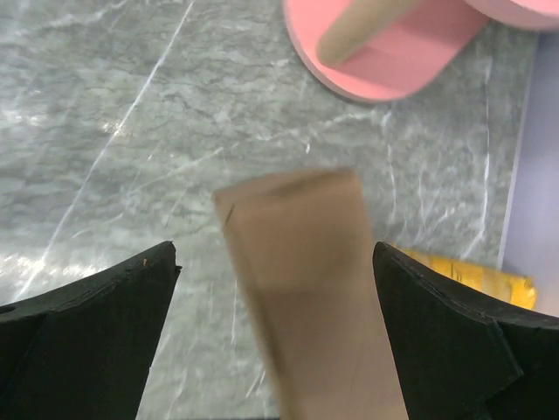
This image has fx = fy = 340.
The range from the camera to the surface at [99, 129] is 29 cm.
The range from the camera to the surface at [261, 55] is 32 cm.
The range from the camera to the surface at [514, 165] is 41 cm.
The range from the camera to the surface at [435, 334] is 9 cm.
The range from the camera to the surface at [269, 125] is 33 cm.
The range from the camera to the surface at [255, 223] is 14 cm.
